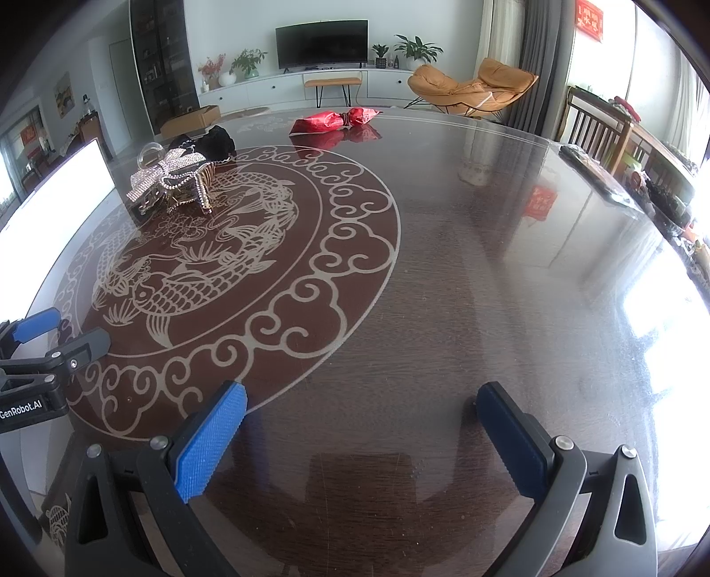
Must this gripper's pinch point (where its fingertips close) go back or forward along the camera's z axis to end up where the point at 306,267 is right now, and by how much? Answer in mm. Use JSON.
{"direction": "forward", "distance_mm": 25}

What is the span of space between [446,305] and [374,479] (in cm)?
9.2

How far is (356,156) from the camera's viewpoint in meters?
0.247

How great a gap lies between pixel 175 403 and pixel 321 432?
0.244 ft

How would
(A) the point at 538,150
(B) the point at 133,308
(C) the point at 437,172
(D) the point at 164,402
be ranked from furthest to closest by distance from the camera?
(A) the point at 538,150 > (C) the point at 437,172 > (B) the point at 133,308 > (D) the point at 164,402

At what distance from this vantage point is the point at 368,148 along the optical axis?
26.1cm

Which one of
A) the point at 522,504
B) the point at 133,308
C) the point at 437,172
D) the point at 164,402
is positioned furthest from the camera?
the point at 437,172

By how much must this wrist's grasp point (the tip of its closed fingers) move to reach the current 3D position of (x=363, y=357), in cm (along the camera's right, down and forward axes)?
(0.1, -1.2, -0.7)

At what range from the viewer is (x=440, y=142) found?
0.282 meters

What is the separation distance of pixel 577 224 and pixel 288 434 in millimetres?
292

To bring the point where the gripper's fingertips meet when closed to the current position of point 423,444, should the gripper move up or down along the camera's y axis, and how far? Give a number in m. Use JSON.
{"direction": "down", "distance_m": 0.020}

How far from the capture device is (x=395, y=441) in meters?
0.100

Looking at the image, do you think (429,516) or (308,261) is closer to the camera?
(429,516)

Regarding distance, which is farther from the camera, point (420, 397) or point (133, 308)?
point (133, 308)

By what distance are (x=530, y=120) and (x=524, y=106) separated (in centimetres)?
13.0

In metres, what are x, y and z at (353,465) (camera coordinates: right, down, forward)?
(-0.002, 0.063, 0.094)

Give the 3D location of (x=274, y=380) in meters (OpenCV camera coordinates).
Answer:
(-0.038, 0.034, 0.115)

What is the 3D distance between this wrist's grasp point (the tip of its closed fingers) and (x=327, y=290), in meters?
0.049

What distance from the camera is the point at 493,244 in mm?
168

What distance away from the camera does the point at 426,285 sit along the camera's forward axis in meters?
0.147

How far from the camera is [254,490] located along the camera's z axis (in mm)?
86

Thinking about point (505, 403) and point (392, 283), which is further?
point (392, 283)

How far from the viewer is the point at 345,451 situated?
0.319ft

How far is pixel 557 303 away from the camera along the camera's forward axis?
0.458 feet

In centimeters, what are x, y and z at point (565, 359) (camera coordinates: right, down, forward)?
(11.4, 3.0, 11.7)

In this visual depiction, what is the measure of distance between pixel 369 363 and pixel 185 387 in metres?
0.092

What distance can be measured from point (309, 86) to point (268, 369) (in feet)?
8.513
